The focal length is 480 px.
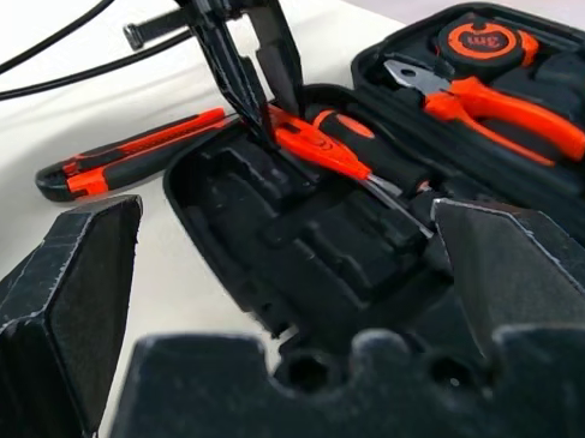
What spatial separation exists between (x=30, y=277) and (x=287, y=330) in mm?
165

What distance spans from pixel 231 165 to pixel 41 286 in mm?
233

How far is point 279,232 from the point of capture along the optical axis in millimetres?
257

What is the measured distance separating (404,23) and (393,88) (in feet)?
0.38

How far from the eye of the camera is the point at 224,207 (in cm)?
27.0

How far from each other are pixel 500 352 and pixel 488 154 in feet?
0.75

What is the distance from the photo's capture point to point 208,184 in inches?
11.16

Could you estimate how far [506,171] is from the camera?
0.831 feet

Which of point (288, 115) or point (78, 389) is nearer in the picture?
point (78, 389)

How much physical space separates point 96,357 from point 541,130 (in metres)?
0.27

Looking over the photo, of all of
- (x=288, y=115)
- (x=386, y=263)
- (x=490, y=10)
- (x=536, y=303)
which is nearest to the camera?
(x=536, y=303)

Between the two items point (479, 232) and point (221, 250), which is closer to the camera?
point (479, 232)

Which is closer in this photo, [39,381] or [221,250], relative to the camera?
[39,381]

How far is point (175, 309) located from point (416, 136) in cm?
16.3

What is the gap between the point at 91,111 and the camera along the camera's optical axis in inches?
14.43

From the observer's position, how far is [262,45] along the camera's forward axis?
0.931 ft

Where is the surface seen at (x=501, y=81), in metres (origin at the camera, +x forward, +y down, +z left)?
(0.305, -0.087, -0.131)

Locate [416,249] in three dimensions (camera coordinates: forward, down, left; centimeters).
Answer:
(23.4, 1.4, -5.9)

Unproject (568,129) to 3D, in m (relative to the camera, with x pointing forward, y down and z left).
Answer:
(0.266, -0.049, -0.149)

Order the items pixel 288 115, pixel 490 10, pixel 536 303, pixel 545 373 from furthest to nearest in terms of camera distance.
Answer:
pixel 490 10, pixel 288 115, pixel 536 303, pixel 545 373

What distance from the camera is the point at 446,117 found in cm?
28.3

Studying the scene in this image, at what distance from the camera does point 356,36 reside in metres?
0.40

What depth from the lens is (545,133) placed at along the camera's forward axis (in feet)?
0.89
